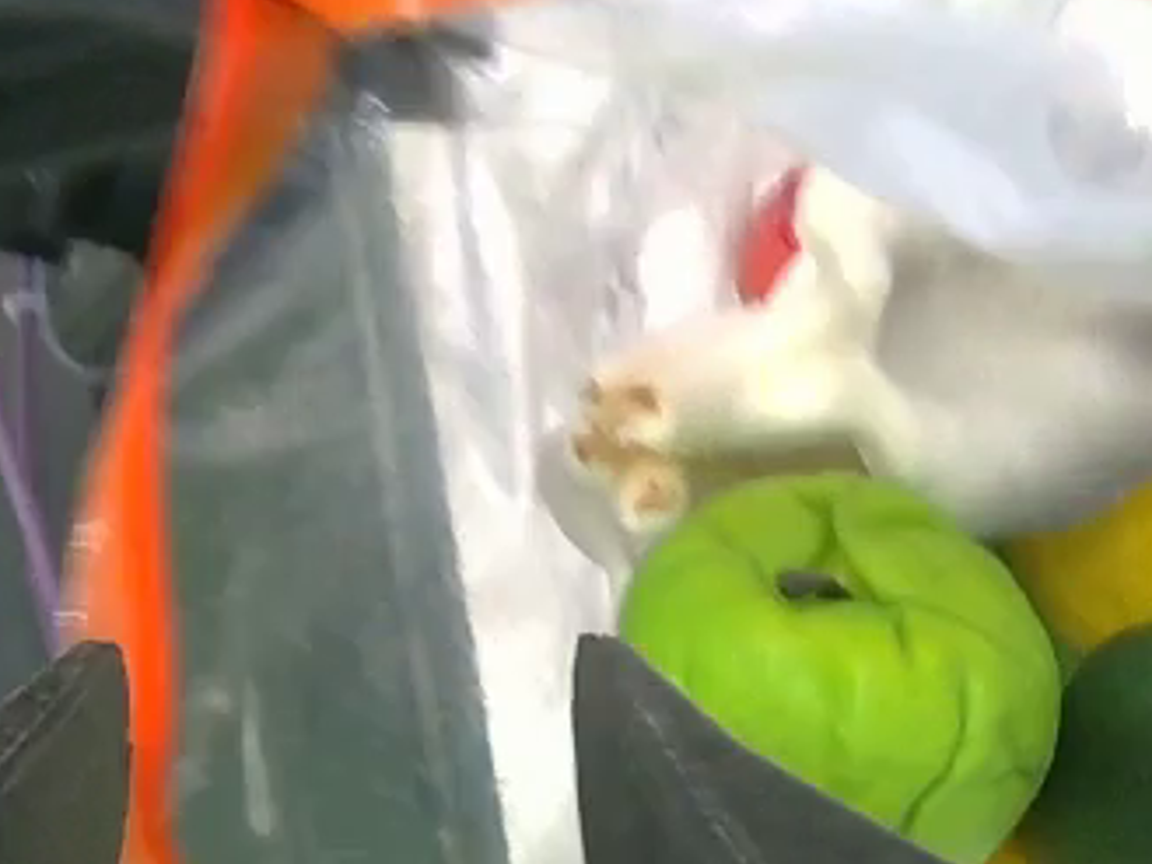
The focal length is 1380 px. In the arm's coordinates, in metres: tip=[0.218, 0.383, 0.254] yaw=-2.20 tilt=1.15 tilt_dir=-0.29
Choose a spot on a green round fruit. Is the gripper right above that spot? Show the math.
Green round fruit: pixel (852, 634)
Where the gripper would land: (958, 683)
Error right in the image ~ 0.031 m, after correcting for the viewing angle (in raw pixels, the point is left of the landing spot)
Error up in the image ~ 0.004 m
Image right, in the arm's axes = (cos(yaw), sin(yaw)) = (cos(-2.20), sin(-2.20)) = (-0.589, -0.808)
Image up, in the arm's axes = (-sin(yaw), cos(yaw)) = (0.808, -0.589)
Move = error right * image right + error up * image up = 0.031 * (-0.589, -0.808) + 0.004 * (0.808, -0.589) = (-0.015, -0.027) m
Target = tip + move = (0.218, 0.383) + (-0.015, -0.027) = (0.203, 0.356) m
Distance to move = sqrt((-0.015)**2 + (-0.027)**2) = 0.031 m
Lined up (within 0.02 m)? 0.031 >= 0.02, so no
